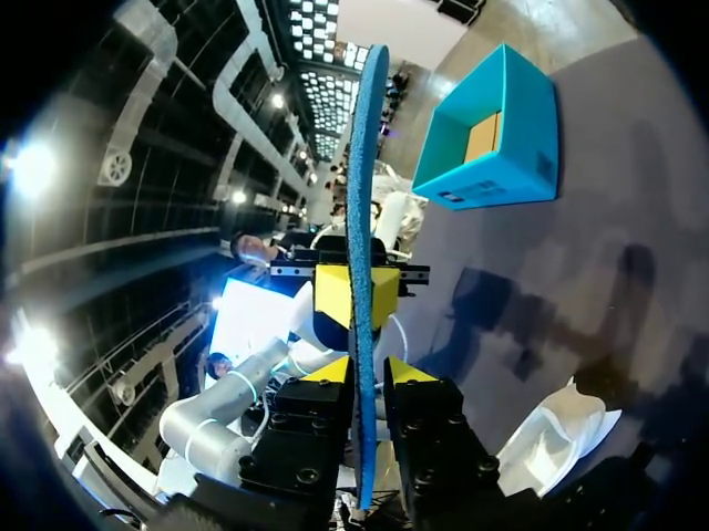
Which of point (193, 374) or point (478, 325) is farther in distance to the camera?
point (193, 374)

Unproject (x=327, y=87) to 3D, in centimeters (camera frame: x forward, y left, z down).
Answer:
(565.6, 137.0, -590.2)

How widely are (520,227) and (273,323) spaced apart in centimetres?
181.5

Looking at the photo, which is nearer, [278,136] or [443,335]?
[443,335]

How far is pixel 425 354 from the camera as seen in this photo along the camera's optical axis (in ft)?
1.877

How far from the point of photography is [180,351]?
14.001 feet

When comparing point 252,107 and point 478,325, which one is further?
point 252,107

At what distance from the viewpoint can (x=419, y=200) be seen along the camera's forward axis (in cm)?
177.5

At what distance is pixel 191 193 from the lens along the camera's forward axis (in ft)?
12.992

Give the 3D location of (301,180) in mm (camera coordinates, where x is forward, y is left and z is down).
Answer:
(7001, 2234, -2991)

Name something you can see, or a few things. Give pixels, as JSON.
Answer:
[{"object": "insole", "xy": [365, 166]}]

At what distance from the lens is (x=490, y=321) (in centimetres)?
38.2

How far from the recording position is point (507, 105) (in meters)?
0.235

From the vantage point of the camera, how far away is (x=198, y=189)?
13.651 ft

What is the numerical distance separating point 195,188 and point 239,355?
183.46 inches

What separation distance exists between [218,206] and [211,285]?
7.256 feet

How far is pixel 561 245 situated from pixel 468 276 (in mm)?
246

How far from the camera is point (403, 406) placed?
7.3cm
